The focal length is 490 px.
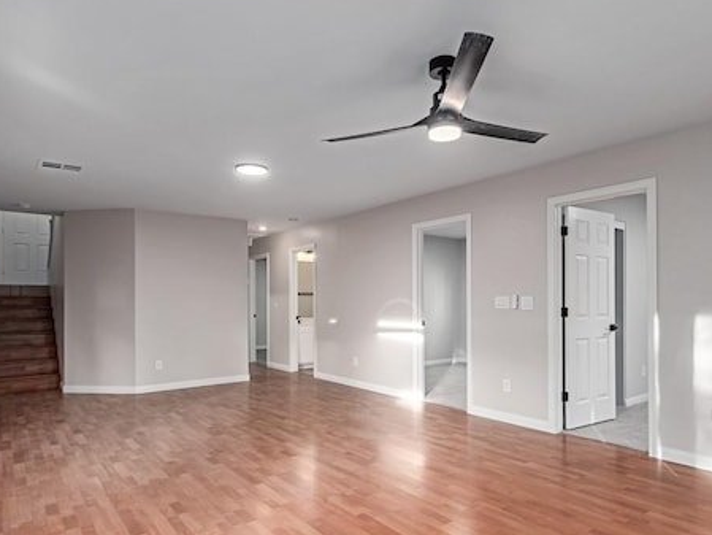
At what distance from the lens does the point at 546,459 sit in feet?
11.7

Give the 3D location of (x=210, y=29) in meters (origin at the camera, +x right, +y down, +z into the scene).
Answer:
(-0.65, -1.07, 2.33)

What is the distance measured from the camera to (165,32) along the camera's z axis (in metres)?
2.37

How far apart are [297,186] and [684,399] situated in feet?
13.1

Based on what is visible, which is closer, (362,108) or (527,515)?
(527,515)

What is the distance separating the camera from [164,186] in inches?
212

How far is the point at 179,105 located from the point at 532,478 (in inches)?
130

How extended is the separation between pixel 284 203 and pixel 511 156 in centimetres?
302

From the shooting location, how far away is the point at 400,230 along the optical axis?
606 centimetres

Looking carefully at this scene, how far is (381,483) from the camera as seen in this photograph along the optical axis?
314 cm

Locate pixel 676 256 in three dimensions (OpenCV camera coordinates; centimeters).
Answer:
(236, -8, 351)

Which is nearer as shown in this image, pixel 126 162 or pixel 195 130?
pixel 195 130

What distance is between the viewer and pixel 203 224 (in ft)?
23.8

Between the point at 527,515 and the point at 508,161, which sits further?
the point at 508,161

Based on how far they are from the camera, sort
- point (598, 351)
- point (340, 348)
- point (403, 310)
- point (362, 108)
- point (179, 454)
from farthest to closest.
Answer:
point (340, 348)
point (403, 310)
point (598, 351)
point (179, 454)
point (362, 108)

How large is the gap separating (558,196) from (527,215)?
14.2 inches

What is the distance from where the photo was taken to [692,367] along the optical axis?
336cm

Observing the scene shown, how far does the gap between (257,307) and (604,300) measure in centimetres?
722

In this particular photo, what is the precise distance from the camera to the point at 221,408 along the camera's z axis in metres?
5.52

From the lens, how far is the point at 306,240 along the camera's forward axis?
7.91 meters

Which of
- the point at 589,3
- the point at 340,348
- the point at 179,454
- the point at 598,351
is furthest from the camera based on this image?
the point at 340,348

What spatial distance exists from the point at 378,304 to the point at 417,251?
967mm

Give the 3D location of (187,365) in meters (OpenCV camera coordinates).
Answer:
(-2.32, 1.38, 6.98)
